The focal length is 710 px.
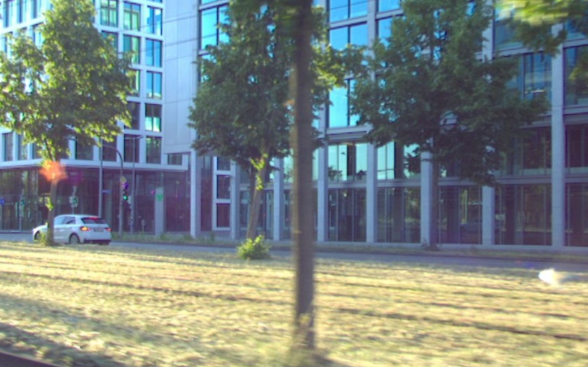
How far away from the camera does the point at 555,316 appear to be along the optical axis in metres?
9.38

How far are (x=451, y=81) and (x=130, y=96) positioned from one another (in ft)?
43.5

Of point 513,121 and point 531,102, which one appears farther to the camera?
point 531,102

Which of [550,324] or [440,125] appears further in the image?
[440,125]

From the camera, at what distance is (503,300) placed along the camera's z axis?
10974mm

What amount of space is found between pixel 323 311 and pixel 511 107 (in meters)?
21.4

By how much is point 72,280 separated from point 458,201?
33.3 metres

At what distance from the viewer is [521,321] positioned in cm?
903

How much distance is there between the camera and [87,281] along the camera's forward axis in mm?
13482

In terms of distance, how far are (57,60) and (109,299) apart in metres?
17.1

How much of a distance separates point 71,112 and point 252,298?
18.1 metres

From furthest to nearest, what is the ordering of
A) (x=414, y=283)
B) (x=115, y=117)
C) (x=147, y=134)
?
1. (x=147, y=134)
2. (x=115, y=117)
3. (x=414, y=283)

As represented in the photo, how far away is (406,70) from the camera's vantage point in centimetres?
3052

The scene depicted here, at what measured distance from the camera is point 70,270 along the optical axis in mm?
16105

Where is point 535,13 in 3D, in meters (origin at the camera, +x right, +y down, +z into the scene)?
(1.71, -1.18, 5.25)

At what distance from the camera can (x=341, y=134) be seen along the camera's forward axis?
47.0 meters

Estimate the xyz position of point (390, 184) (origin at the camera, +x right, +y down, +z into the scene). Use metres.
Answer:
(6.15, 0.08, 46.57)

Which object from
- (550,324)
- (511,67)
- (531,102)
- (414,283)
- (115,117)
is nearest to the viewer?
(550,324)

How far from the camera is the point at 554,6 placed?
514 centimetres

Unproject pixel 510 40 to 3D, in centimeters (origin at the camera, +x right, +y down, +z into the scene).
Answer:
(497, -322, 1702)

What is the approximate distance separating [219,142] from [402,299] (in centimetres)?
2797

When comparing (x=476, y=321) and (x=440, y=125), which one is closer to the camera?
(x=476, y=321)

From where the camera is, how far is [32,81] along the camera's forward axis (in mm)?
26609
